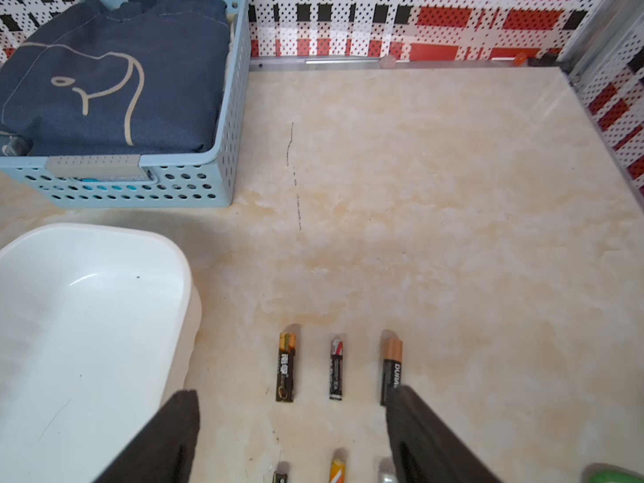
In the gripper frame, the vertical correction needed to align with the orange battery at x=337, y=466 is 13.8 cm down.
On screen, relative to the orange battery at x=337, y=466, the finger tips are higher.
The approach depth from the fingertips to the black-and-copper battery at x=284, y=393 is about 9.5 cm.
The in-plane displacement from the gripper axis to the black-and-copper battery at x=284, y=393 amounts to 0.5 cm left and 11.3 cm down.
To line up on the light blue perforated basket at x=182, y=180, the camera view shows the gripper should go up.
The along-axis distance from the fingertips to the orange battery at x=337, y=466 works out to 5.9 cm.
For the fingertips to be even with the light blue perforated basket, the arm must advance 21.0 cm.
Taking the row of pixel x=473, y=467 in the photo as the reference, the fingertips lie above it.
